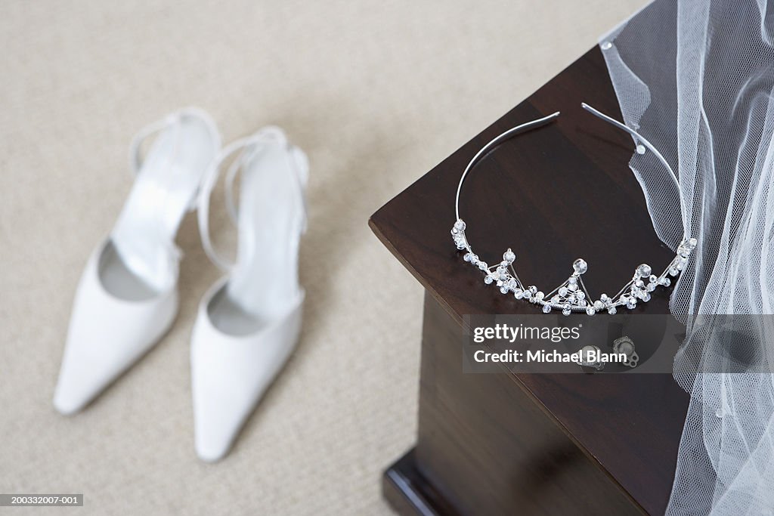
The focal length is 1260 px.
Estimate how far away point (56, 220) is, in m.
1.07
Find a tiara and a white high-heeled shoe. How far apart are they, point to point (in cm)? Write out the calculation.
Tiara: at (574, 282), depth ~ 66.7 cm
White high-heeled shoe: at (249, 289), depth ~ 99.0 cm
Difference in the image plane ~ 20.8 cm
Depth difference = 99.0 - 66.7 = 32.3 cm
Distance = sqrt(difference in the image plane**2 + depth difference**2) = sqrt(20.8**2 + 32.3**2) = 38.4 cm
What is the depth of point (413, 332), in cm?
102.7
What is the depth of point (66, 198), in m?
1.08
